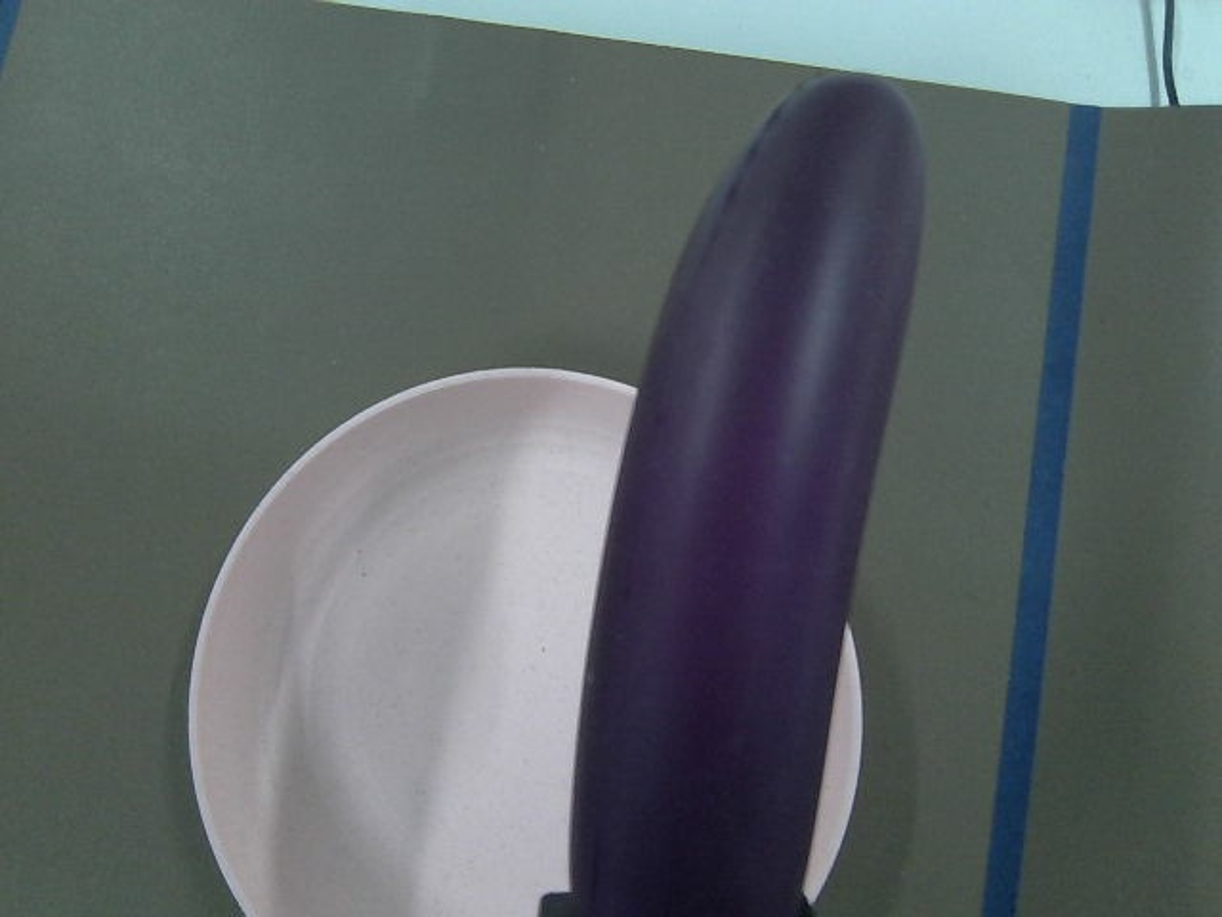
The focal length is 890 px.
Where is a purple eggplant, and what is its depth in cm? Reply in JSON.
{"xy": [770, 373], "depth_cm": 8.9}
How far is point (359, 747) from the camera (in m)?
0.29
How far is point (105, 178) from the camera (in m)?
0.33
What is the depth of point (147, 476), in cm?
31.5
